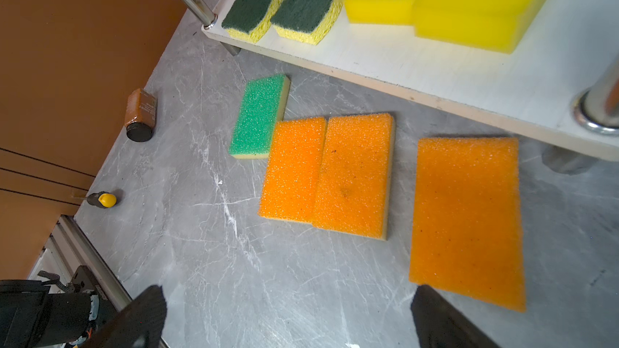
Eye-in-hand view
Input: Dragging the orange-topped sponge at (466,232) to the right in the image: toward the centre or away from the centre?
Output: away from the centre
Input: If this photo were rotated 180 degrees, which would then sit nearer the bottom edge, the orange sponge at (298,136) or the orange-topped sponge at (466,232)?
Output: the orange sponge
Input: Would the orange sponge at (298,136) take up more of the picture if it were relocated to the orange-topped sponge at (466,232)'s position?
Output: yes
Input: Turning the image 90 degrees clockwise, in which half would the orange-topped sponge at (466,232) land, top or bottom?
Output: bottom
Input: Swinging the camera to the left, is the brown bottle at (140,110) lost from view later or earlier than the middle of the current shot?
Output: later
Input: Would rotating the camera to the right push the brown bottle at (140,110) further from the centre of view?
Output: yes
